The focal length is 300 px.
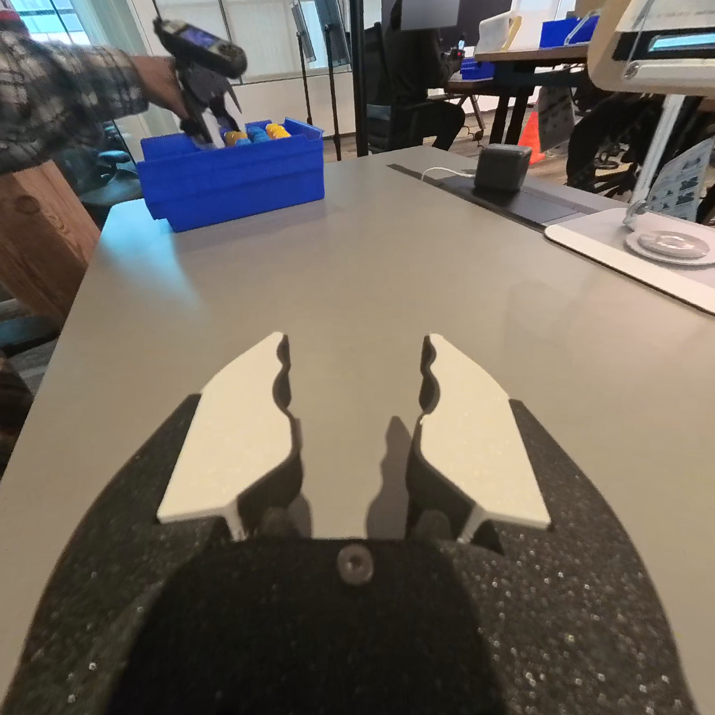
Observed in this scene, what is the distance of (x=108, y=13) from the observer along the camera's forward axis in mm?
2964

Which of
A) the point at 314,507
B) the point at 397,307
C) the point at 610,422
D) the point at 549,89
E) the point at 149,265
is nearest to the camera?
the point at 314,507

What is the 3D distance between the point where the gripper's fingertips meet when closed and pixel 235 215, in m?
0.477

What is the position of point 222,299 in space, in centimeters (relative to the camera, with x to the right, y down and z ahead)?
(-15.5, -6.6, 34.3)

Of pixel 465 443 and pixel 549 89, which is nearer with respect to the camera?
pixel 465 443

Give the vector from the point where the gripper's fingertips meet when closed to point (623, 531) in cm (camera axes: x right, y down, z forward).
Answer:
(5.2, 4.3, -8.5)

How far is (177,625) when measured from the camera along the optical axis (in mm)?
43

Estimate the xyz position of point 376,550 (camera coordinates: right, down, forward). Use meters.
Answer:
(0.003, 0.033, 0.051)

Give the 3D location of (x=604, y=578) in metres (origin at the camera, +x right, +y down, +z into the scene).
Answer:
(0.042, 0.038, 0.052)

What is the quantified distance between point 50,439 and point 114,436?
0.048 m

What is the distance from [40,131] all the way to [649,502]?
0.753 metres

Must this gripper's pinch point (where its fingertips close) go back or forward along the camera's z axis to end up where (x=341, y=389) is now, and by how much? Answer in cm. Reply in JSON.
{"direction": "forward", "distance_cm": 9.6}

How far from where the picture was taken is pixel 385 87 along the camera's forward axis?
6.489 feet

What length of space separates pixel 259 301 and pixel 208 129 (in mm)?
391

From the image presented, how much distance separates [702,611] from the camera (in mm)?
135

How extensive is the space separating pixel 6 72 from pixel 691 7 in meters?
0.717

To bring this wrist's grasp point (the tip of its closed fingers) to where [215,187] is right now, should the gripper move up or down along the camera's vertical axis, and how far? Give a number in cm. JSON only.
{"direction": "up", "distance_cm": 25.4}

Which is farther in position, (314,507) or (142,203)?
(142,203)

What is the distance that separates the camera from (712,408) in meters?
0.205

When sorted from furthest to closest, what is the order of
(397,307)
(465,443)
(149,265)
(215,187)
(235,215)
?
(235,215) > (215,187) > (149,265) > (397,307) > (465,443)

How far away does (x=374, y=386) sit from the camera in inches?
9.42

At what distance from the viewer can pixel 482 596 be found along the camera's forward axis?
1.81 inches

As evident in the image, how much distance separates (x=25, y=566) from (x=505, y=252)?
490 mm

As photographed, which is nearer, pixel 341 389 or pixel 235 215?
pixel 341 389

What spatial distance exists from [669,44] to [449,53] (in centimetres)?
245.3

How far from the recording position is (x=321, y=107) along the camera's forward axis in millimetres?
4313

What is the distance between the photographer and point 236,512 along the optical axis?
0.062 meters
